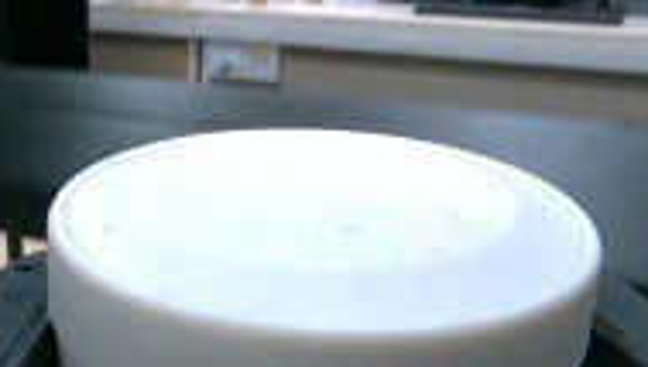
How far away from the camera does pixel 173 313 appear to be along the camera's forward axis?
0.202 ft

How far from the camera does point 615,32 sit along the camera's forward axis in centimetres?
136.8

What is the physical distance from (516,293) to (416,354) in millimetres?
12

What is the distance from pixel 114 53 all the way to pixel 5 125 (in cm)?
152.6

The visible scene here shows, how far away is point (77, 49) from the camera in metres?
1.486

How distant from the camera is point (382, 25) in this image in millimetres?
1493

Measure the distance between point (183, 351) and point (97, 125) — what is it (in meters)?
0.225

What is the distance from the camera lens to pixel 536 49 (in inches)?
54.90

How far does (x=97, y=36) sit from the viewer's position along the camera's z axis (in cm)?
172.2

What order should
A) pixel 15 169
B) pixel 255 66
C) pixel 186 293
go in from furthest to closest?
pixel 255 66 → pixel 15 169 → pixel 186 293

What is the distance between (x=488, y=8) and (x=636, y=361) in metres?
1.701

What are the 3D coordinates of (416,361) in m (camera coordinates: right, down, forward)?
(0.007, 0.015, 0.062)

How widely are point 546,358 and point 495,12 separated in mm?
1679

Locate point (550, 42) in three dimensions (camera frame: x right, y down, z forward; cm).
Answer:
(38.6, -24.0, 138.3)

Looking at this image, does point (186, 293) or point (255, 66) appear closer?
point (186, 293)

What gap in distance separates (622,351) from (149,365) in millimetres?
49

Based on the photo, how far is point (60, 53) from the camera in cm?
146.1

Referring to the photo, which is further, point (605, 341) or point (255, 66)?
point (255, 66)

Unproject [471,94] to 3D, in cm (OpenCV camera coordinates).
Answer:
(27.2, -16.4, 147.6)

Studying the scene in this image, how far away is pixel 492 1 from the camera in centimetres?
180.1

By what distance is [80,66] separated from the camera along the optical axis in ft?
4.921

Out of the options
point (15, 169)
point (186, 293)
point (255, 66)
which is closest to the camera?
point (186, 293)
